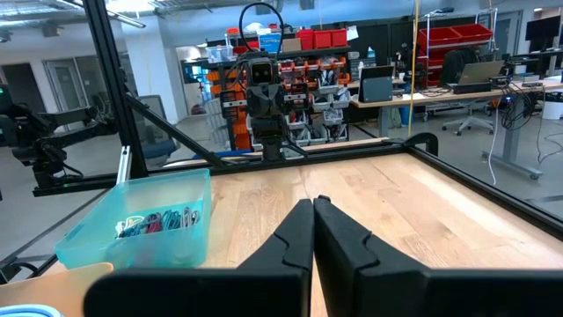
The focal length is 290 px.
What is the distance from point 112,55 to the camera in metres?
0.659

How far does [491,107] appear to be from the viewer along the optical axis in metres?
4.402

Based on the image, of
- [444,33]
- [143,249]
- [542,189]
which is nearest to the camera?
[143,249]

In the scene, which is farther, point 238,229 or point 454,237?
point 238,229

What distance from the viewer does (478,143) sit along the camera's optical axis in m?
3.290

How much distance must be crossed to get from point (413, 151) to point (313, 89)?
1.672 metres

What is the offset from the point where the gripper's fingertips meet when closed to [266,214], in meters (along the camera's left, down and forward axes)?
(0.039, 0.081, 0.411)

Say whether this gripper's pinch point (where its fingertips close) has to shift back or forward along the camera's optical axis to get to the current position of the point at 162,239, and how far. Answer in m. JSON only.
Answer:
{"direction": "forward", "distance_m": 0.274}

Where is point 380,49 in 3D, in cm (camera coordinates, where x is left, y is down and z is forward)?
(-162.7, -183.2, 468.5)

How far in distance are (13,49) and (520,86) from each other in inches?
268.24

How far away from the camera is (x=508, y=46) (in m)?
4.598

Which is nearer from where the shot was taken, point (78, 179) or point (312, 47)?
point (78, 179)

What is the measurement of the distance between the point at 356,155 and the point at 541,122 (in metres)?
4.151

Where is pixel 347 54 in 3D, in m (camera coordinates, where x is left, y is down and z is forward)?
(-0.521, -0.843, 2.249)

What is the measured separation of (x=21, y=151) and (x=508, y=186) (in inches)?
116.24

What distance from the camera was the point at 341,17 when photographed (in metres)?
4.654

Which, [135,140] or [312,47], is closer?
[135,140]

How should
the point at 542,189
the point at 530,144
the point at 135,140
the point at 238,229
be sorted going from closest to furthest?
the point at 238,229, the point at 135,140, the point at 542,189, the point at 530,144

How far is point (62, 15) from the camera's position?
4.569 meters

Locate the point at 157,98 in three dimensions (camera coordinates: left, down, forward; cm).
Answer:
(148.7, -74.0, 337.3)

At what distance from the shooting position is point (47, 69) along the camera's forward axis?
188.01 inches

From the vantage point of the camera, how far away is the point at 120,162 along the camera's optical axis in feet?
2.299

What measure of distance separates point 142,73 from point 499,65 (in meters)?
4.992

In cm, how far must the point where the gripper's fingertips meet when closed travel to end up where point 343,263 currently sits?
4.3

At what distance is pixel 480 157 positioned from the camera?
2.889 metres

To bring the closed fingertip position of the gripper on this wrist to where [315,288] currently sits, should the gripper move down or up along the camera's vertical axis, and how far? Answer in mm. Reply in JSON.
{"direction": "down", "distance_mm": 129}

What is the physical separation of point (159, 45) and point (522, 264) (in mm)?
5441
